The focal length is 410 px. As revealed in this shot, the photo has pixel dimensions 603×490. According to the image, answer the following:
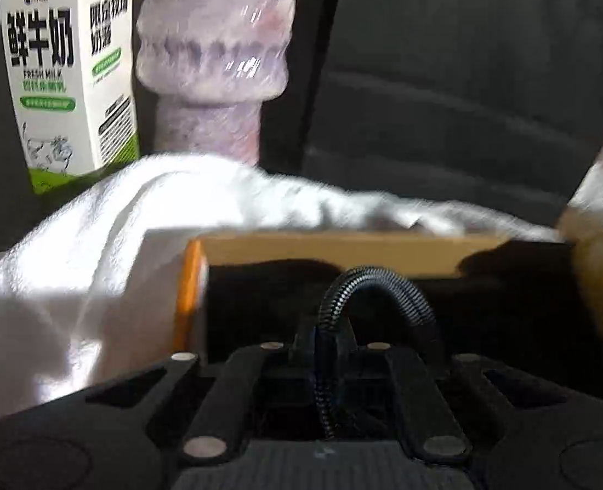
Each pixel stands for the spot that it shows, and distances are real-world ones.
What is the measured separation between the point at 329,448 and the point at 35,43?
27.1 centimetres

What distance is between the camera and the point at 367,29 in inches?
9.68

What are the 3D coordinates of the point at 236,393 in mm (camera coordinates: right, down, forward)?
(-13, 30, 78)

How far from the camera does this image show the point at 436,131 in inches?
11.58

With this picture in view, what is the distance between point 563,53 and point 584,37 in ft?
0.076

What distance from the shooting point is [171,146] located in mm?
321

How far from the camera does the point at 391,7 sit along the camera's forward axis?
0.235 m

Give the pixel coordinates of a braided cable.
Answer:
[373, 277]

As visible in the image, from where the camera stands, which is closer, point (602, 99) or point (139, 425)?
point (139, 425)

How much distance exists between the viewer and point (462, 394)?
7.8cm

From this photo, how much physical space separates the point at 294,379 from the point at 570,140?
1.030 feet

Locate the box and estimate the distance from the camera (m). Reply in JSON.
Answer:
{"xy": [331, 247], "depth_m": 0.203}

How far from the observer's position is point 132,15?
25.4 centimetres

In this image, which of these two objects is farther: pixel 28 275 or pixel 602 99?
pixel 602 99

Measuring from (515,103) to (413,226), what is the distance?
12.7 centimetres

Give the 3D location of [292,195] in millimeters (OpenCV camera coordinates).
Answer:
(-7, -35, 294)

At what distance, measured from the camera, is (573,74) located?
9.64 inches

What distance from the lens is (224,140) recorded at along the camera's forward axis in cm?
31.5

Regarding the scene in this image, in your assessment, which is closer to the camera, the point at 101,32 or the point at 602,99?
the point at 101,32
